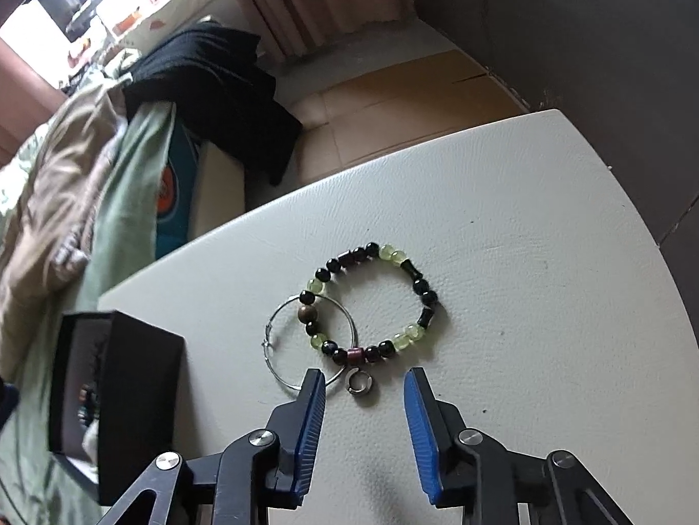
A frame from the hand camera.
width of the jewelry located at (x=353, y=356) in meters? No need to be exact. 0.06 m
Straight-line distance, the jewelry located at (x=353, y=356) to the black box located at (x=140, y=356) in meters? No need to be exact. 0.13 m
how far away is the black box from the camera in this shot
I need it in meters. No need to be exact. 0.15 m
